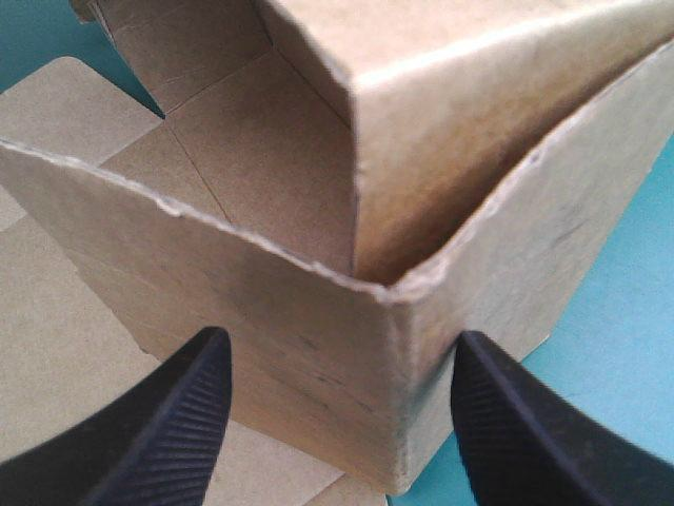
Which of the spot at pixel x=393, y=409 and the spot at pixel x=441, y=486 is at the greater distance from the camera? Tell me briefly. the spot at pixel x=441, y=486
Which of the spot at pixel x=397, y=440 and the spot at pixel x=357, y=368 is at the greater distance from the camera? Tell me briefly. the spot at pixel x=397, y=440
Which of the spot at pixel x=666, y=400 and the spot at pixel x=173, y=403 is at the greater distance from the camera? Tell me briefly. the spot at pixel x=666, y=400
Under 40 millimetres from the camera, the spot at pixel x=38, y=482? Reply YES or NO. NO.
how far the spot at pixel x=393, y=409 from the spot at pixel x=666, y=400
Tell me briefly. They're about 169 millimetres apart.
